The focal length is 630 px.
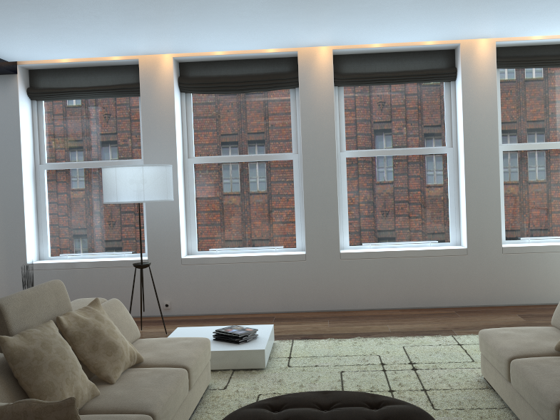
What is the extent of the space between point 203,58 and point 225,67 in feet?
0.99

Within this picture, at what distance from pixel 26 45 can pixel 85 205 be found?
2088mm

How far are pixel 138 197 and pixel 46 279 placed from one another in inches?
84.8

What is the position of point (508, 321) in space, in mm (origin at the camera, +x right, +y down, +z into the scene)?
(2311, 1134, 6358)

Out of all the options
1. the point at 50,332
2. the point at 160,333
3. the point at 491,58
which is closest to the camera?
the point at 50,332

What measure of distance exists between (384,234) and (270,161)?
1630 millimetres

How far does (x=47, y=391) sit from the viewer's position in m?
2.97

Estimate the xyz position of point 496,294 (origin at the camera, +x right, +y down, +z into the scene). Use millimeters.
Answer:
(2473, 968, 7160)

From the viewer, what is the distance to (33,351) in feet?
9.98

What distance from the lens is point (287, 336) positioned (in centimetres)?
618

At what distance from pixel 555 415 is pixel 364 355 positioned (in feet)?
7.74

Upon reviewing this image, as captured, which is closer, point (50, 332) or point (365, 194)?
point (50, 332)

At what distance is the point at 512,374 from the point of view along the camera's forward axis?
3.71 m

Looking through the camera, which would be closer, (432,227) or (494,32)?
(494,32)

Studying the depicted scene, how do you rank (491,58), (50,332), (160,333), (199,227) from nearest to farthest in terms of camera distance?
(50,332), (160,333), (491,58), (199,227)

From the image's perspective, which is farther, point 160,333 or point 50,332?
point 160,333

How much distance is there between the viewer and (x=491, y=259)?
715 cm

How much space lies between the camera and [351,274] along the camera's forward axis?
7.26 metres

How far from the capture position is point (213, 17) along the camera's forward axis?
223 inches

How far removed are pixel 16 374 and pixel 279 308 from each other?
15.0ft

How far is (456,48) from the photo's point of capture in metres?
7.26

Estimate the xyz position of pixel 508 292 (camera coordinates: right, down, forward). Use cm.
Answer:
(261, 94, 715)

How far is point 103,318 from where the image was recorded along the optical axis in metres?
3.89
